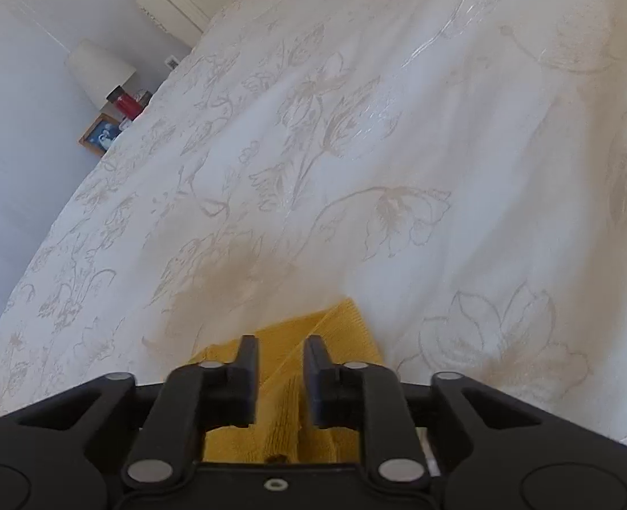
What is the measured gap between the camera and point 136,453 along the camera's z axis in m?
0.059

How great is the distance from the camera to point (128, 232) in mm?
417

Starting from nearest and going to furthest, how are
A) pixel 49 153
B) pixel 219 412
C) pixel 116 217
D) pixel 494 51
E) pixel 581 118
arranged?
pixel 219 412, pixel 581 118, pixel 494 51, pixel 116 217, pixel 49 153

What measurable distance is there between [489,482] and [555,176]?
138 millimetres

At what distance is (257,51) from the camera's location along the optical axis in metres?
0.530

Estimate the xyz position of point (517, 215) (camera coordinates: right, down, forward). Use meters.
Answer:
(0.082, -0.016, 0.157)

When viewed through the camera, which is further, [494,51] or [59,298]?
[59,298]

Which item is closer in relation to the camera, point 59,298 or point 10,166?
point 59,298

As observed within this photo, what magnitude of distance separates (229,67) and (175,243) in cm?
37.0

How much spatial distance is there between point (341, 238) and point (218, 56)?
563 mm

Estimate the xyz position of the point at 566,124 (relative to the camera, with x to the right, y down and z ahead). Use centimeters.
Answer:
(11.2, -5.6, 15.7)

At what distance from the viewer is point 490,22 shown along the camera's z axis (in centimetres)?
21.5

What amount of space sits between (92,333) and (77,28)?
4.920 ft

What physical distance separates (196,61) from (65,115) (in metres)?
0.981

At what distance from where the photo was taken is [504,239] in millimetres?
157

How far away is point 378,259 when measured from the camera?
0.637ft

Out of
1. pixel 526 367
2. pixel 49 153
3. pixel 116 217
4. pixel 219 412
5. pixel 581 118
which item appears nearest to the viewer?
pixel 219 412

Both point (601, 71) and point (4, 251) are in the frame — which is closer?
point (601, 71)

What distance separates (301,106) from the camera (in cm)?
29.9

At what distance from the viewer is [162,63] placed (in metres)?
1.372

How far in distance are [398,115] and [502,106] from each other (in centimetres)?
6.3

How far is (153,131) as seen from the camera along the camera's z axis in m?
0.671

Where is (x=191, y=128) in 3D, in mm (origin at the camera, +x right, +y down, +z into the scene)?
(-158, -166, 526)
